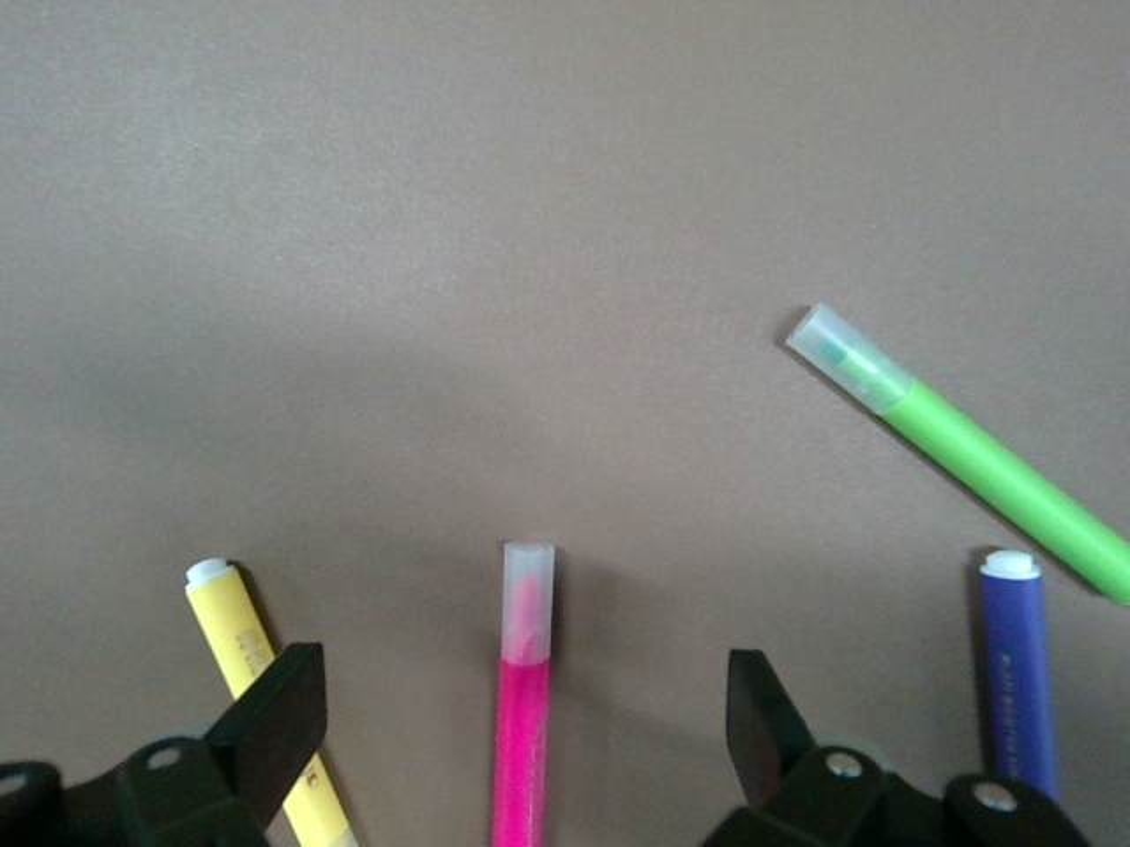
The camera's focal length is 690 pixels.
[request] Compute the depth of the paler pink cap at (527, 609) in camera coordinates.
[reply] 0.21 meters.
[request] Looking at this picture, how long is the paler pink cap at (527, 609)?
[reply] 0.04 meters.
